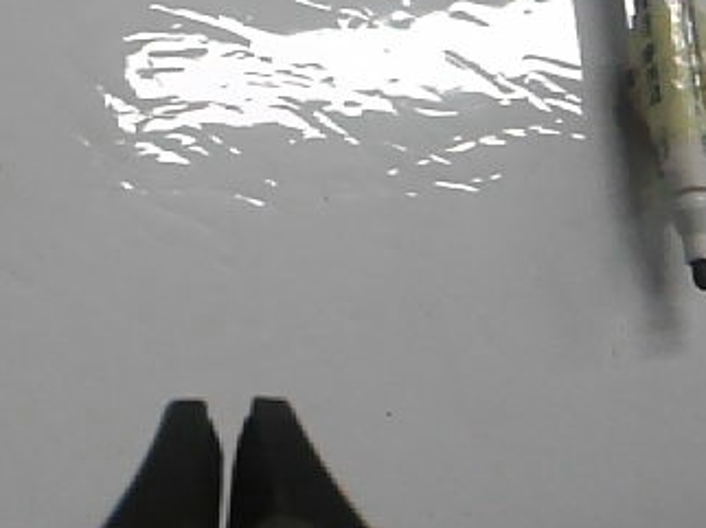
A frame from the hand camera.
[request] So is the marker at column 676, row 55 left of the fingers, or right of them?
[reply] right
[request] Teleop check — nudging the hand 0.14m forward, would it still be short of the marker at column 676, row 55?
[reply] yes
